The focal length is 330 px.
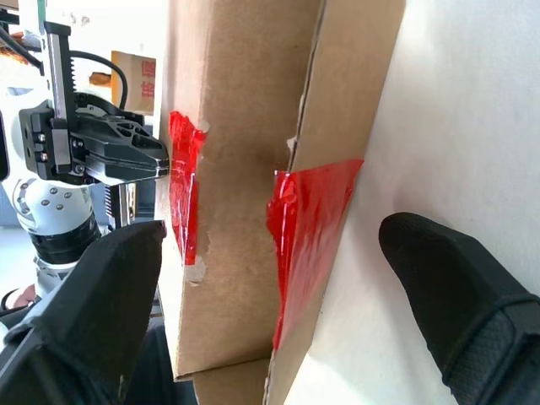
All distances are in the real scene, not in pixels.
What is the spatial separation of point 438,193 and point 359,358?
0.217 ft

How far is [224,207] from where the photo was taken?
0.380 ft

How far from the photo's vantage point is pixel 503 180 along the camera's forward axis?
0.243 ft

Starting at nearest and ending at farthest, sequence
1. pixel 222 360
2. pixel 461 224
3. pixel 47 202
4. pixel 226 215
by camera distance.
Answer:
1. pixel 461 224
2. pixel 226 215
3. pixel 222 360
4. pixel 47 202

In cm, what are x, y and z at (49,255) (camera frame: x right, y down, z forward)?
(-19.0, 4.7, 29.3)

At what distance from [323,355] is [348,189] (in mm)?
74

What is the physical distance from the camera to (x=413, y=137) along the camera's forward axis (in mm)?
96

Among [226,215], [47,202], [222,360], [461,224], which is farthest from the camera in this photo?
[47,202]

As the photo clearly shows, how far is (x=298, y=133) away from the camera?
3.55 inches

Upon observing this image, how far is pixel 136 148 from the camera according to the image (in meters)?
0.18

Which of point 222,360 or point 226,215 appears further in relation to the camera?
point 222,360

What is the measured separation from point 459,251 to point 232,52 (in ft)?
0.24

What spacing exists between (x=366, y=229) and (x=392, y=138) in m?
0.03

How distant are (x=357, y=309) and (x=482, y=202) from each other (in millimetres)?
59

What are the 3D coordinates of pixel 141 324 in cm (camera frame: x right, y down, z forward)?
(-2.8, 2.9, 7.7)

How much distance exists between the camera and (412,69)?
0.10 m

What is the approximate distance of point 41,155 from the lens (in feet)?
0.61

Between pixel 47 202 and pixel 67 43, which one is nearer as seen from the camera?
pixel 67 43

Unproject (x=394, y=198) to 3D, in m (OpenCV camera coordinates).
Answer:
(0.042, -0.001, 0.104)

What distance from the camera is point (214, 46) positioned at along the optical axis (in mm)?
88

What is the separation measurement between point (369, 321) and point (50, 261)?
0.29 metres

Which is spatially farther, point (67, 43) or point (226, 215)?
point (67, 43)

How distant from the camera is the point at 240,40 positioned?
8.9cm
